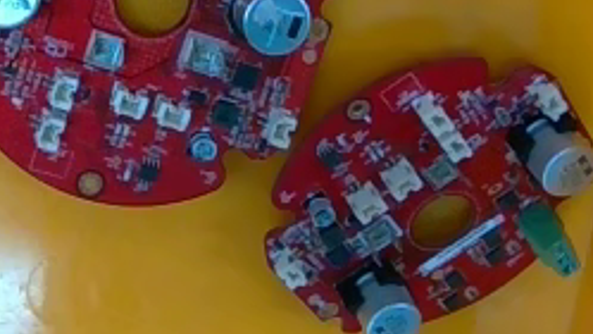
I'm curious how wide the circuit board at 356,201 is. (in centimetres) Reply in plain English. I'd estimate 8.9cm.
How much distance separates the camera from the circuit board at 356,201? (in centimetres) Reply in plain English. I'd say 24.8cm.
